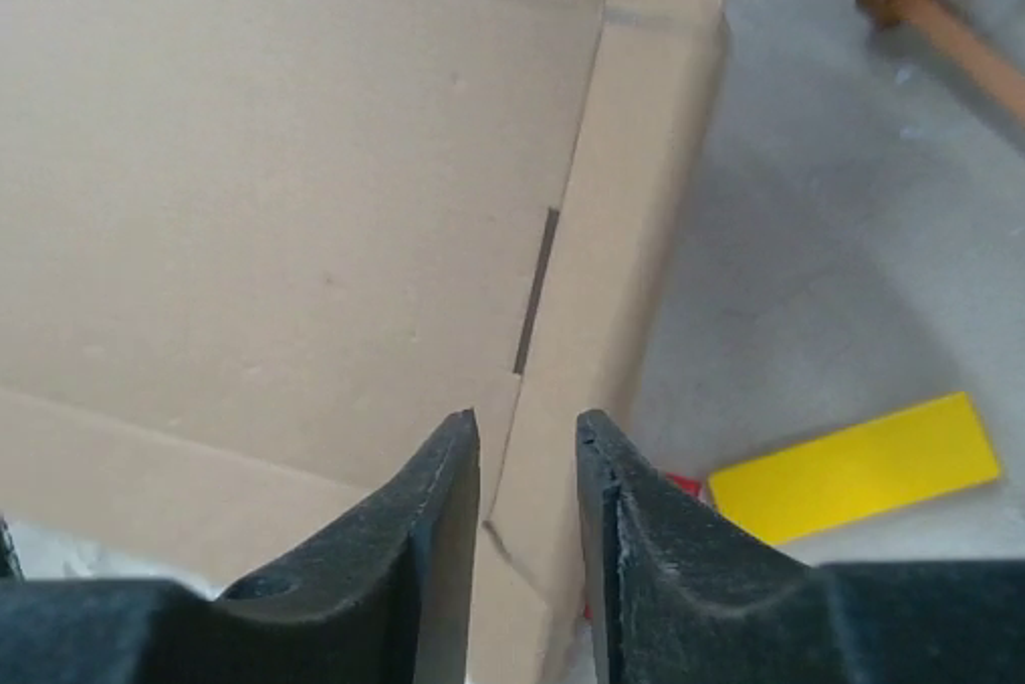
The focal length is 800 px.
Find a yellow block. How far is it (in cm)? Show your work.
Pixel: (923, 452)
Edges: (840, 433), (868, 515)
Apparent size = sqrt((868 - 840)**2 + (515 - 433)**2) = 87 px
Real size ~ 2.8 cm
Distance = focal length * real size / apparent size = 800 * 2.8 / 87 = 25.7 cm
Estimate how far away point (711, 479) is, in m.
0.28
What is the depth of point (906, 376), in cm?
26.8
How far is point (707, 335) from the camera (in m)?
0.30
